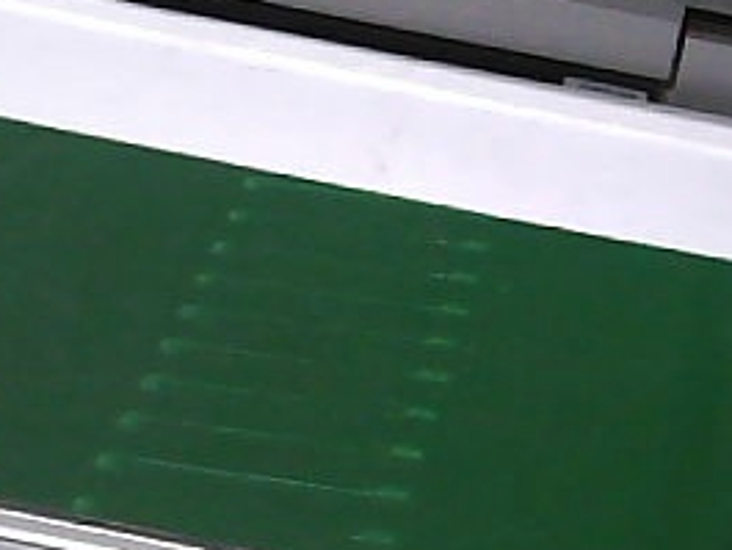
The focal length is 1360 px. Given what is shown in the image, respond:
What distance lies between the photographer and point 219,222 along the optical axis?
42.4 centimetres

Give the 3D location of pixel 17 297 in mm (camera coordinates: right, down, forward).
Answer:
(-96, 7, 397)

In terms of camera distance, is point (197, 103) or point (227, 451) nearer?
point (227, 451)

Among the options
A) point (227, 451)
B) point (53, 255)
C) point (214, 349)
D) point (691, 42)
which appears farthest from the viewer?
point (691, 42)

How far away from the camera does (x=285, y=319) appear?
15.47 inches

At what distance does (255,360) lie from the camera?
381 millimetres

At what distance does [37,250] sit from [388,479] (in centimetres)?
13.1

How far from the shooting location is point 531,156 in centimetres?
57.3

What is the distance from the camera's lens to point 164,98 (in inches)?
23.41

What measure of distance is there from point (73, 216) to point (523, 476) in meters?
0.161

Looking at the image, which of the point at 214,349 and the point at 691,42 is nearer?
the point at 214,349

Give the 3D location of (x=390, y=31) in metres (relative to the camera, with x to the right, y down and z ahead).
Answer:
(0.012, -0.109, 0.630)

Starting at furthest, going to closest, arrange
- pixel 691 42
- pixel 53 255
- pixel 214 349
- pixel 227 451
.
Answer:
1. pixel 691 42
2. pixel 53 255
3. pixel 214 349
4. pixel 227 451

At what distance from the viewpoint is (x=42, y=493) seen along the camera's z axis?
345 mm

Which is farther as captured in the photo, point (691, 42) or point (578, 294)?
point (691, 42)

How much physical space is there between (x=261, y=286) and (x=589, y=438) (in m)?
0.107

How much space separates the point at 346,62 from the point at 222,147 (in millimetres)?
82

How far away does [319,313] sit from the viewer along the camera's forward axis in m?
0.395

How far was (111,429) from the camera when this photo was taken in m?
0.361

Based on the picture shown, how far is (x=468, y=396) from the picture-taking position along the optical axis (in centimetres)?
37.3

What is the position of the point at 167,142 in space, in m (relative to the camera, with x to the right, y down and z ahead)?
(-0.079, -0.053, 0.571)

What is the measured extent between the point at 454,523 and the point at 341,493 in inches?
1.19

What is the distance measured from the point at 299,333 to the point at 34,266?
0.259ft
